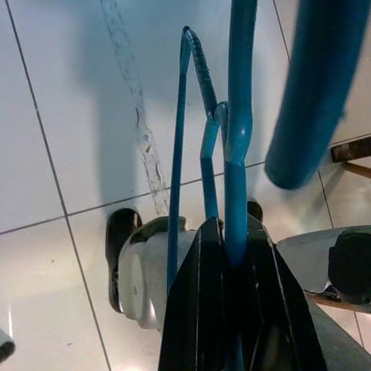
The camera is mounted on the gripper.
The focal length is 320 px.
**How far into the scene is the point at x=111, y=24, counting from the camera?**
0.633 m.

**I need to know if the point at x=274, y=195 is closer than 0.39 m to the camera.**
Nope.

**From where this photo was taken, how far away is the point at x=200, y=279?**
0.071 m.

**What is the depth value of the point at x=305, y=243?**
0.425 m.

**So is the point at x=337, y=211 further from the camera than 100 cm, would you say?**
Nope.

